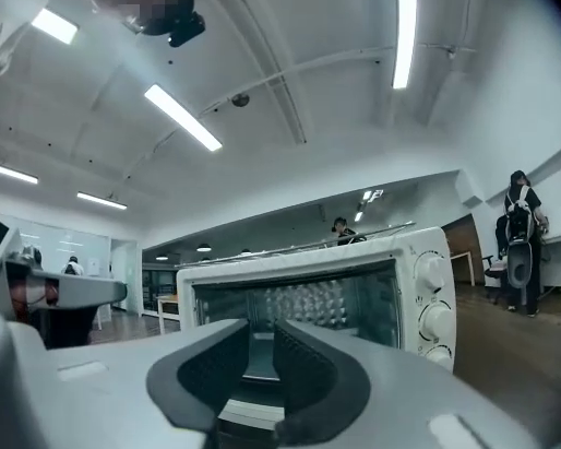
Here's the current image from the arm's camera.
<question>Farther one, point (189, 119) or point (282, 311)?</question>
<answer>point (189, 119)</answer>
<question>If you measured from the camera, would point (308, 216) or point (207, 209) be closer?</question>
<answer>point (207, 209)</answer>
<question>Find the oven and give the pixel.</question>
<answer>(345, 290)</answer>
